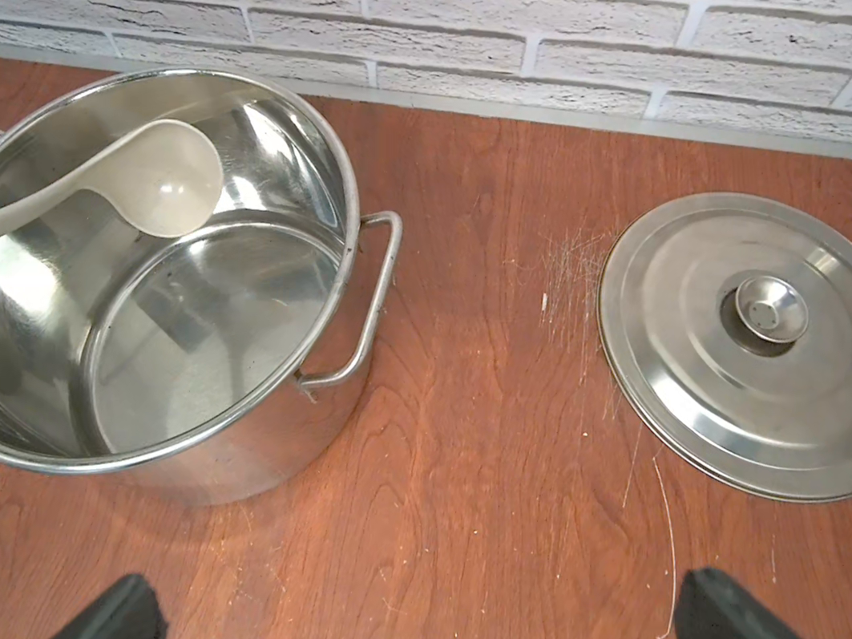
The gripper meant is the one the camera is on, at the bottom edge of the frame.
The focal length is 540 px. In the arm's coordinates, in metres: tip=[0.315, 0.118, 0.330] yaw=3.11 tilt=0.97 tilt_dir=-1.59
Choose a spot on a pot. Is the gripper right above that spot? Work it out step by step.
Pot: at (263, 459)
Going straight down, the gripper lands at: (429, 617)
Gap right in the image ~ -0.104 m
Gap up in the image ~ 0.078 m
Image right, in the arm's axes = (cos(yaw), sin(yaw)) = (cos(3.11), sin(3.11)) = (-1.000, 0.032)
Image up, in the arm's axes = (-sin(yaw), cos(yaw)) = (-0.032, -1.000)
Move = gap right * image right + gap up * image up = -0.104 * (-1.000, 0.032) + 0.078 * (-0.032, -1.000) = (0.102, -0.081) m
Target = tip + move = (0.315, 0.118) + (0.102, -0.081) = (0.417, 0.037) m
Distance to move = sqrt(0.102**2 + (-0.081)**2) = 0.130 m
Lined up (within 0.02 m)? 0.130 >= 0.02, so no
